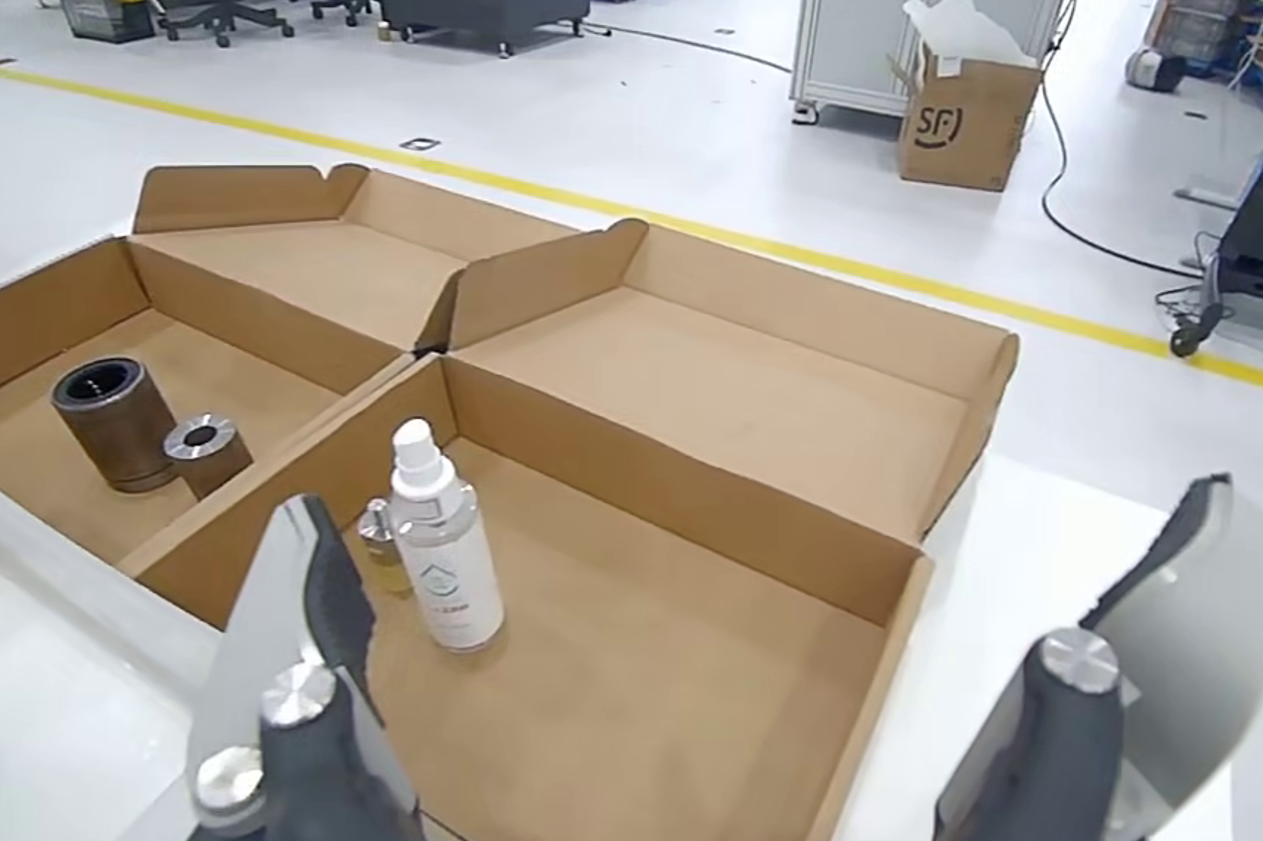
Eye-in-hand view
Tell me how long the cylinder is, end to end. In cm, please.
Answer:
~8.6 centimetres
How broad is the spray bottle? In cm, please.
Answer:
~4.0 centimetres
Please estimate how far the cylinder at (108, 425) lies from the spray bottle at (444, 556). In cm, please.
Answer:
~25.2 centimetres
